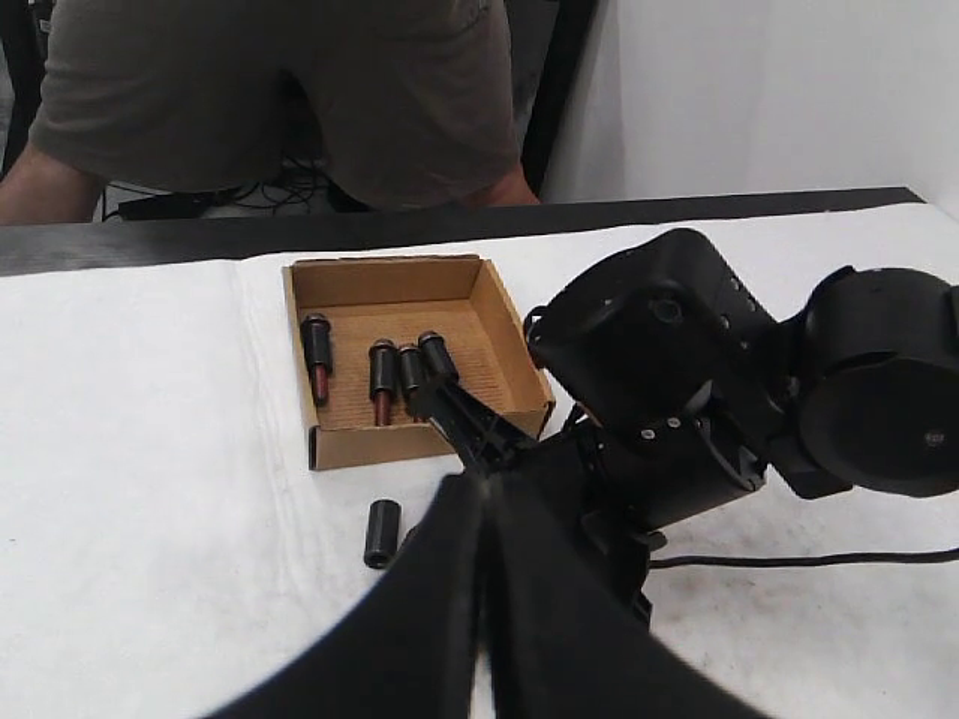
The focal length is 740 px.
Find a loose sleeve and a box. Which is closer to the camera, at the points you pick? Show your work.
Loose sleeve: pixel (382, 531), depth ≈ 40.1 cm
Box: pixel (406, 441), depth ≈ 44.3 cm
Compare the depths: 40.1 < 44.3
Closer to the camera: loose sleeve
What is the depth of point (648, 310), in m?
0.28
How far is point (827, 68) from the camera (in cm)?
99.2
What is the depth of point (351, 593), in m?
0.39
